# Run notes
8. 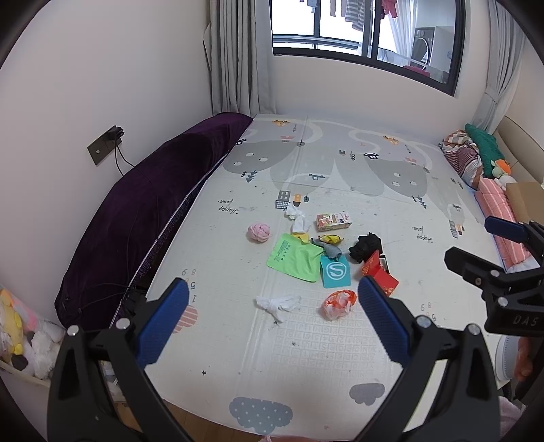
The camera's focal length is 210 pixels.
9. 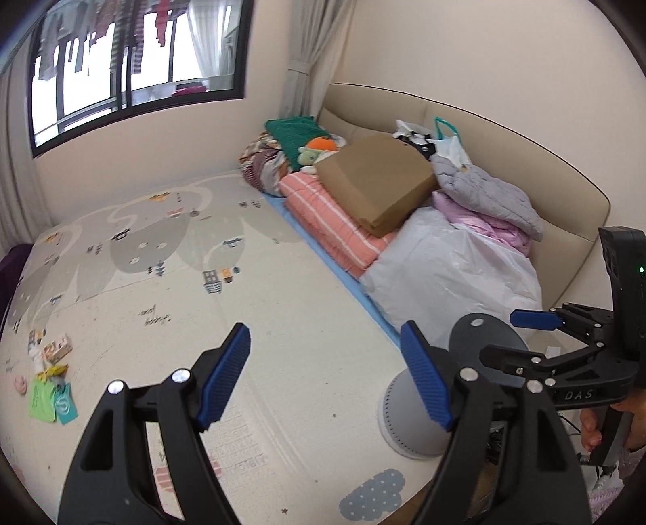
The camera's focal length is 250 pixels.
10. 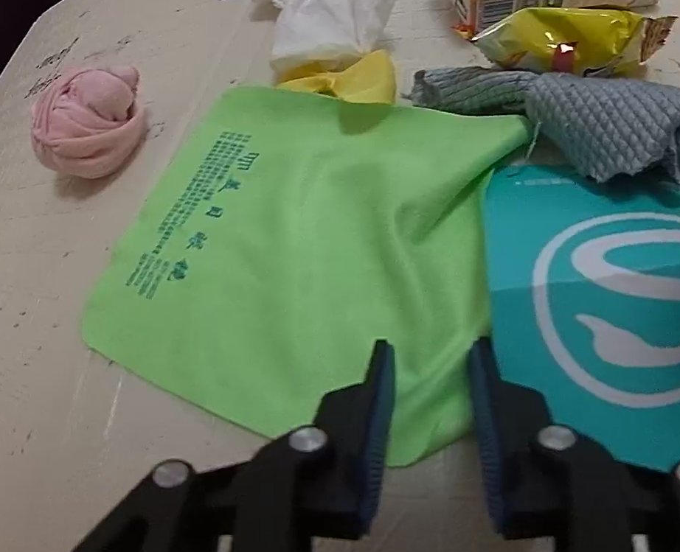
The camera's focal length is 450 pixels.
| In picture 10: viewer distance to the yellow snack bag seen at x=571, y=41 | 13.6 centimeters |
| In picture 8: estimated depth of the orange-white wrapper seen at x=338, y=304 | 52.5 centimeters |
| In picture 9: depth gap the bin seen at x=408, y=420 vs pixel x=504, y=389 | 31.3 centimeters |
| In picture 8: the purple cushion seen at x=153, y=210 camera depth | 66.0 centimeters |
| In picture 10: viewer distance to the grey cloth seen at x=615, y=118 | 11.8 centimeters |
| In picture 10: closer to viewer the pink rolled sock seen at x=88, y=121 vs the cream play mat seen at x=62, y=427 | the cream play mat |
